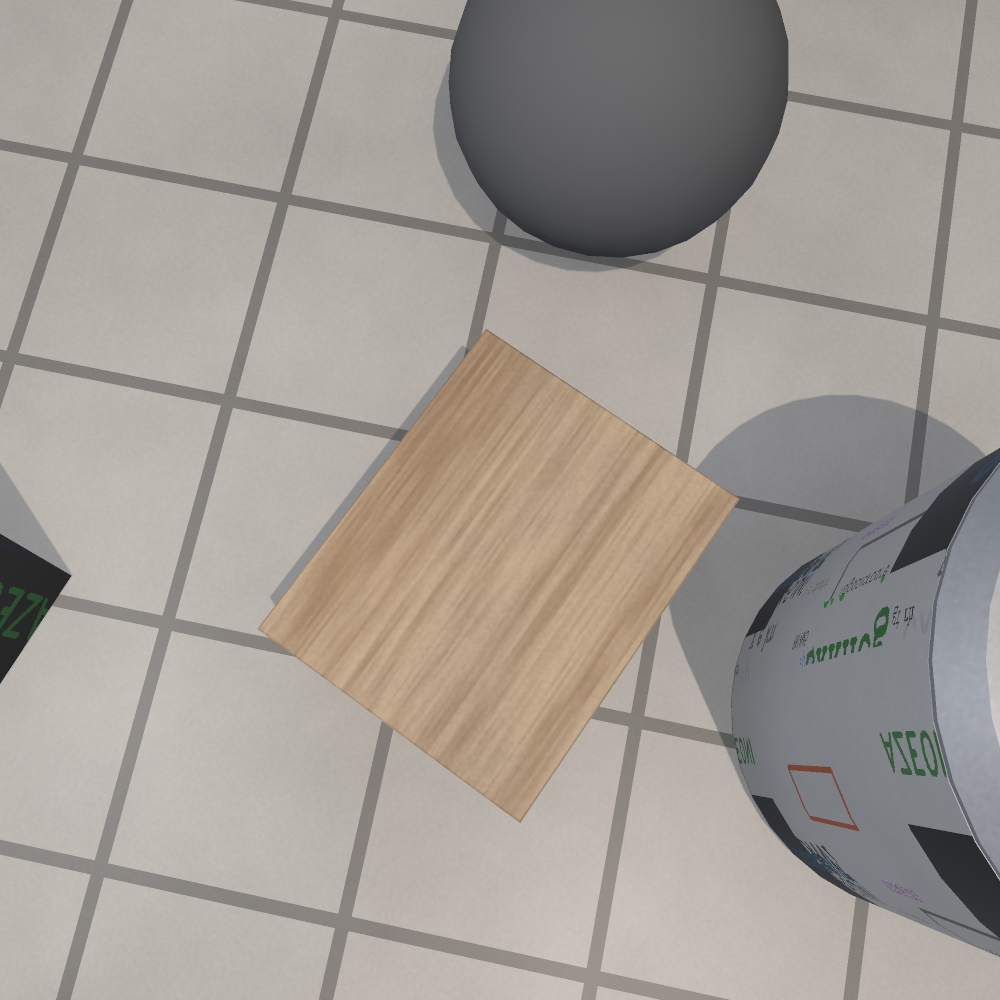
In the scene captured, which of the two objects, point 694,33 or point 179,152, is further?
point 179,152

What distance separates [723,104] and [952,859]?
0.422ft

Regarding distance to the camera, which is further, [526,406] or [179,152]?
[179,152]

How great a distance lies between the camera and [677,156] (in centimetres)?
18.9

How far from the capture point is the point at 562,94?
0.604 feet

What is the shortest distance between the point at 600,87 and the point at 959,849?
0.430 feet

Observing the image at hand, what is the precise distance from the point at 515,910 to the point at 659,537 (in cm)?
8.2

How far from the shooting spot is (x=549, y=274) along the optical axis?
0.786ft

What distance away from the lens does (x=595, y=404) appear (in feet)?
0.623

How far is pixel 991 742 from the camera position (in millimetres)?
110

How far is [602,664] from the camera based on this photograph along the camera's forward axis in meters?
0.179

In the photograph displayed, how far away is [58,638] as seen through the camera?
0.725 feet

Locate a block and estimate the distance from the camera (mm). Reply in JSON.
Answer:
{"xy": [500, 572], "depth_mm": 183}

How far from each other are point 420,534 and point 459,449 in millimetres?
17

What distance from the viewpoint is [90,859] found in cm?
21.1

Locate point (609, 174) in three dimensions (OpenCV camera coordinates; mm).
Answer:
(20, -58, 190)

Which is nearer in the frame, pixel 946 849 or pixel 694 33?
pixel 946 849

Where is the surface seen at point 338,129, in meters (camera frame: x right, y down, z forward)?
(-0.038, -0.086, 0.248)
